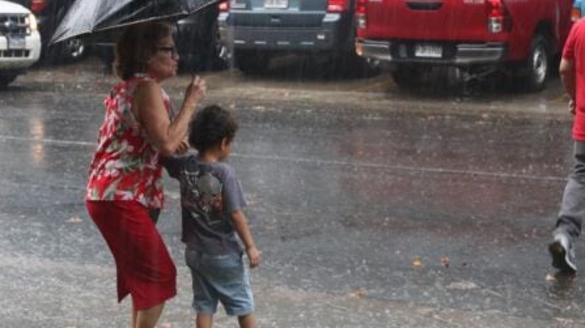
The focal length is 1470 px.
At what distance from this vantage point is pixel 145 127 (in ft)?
20.2

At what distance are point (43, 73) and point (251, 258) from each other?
15.0m

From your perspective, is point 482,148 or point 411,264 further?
point 482,148

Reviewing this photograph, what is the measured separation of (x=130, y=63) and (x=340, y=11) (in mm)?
11957

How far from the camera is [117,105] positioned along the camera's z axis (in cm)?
625

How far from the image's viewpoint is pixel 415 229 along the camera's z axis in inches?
375

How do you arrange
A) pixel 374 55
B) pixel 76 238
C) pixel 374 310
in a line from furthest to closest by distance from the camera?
pixel 374 55
pixel 76 238
pixel 374 310

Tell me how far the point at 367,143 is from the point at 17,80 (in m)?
7.79

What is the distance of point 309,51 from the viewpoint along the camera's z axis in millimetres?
18235

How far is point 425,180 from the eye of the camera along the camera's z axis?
11281mm

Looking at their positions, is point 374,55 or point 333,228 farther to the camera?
point 374,55

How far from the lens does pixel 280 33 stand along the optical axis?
60.2 feet

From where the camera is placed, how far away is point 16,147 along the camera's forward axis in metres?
13.3

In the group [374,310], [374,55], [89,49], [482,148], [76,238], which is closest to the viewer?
[374,310]

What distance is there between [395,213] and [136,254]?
3991mm

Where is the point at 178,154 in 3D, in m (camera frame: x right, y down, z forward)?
(-0.48, -0.04, 6.26)

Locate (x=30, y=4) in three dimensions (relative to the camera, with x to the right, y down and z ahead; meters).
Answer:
(-3.65, -2.23, 20.64)

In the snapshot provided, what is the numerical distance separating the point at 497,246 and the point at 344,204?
1.68m

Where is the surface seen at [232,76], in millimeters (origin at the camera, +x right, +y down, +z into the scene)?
(-805, -1174, 19654)

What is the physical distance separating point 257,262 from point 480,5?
10431mm

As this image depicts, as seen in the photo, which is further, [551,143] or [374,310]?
[551,143]

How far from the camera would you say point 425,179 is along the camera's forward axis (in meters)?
11.3

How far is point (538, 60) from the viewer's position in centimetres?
1719
